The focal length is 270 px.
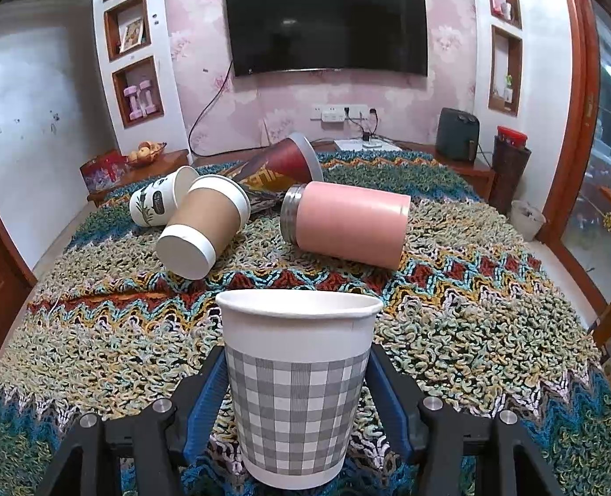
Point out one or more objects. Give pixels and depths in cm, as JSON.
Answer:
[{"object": "grey-checked paper cup", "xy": [294, 392], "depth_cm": 8.0}, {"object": "brown paper cup", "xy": [202, 229], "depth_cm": 21.2}, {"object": "knitted cloth", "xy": [470, 344], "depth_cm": 16.6}, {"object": "red cup", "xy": [281, 167], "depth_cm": 28.9}, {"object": "black appliance", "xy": [457, 134], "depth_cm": 126.6}, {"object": "wooden TV bench", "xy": [461, 167], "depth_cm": 128.5}]

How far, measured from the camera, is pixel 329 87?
1.367 m

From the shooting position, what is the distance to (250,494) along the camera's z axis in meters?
0.101

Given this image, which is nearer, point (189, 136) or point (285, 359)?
point (285, 359)

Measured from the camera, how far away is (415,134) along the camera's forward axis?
60.87 inches

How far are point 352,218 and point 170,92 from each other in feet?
5.028

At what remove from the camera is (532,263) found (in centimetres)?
22.9

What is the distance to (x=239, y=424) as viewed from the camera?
0.304 ft

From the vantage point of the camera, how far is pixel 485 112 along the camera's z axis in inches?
52.03

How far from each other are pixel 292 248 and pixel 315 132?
1447 millimetres

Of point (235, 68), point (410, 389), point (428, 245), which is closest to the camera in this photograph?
point (410, 389)

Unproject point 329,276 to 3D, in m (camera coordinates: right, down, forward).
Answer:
(0.020, 0.024, 0.228)

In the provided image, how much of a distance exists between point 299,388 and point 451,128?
162.7 cm

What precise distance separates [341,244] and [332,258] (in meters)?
0.038

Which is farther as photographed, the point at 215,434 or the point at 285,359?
the point at 215,434

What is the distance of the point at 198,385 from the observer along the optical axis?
3.16 inches

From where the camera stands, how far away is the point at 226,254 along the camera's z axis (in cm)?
26.7

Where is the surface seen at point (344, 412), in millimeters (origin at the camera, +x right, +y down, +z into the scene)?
(15, 61, 88)
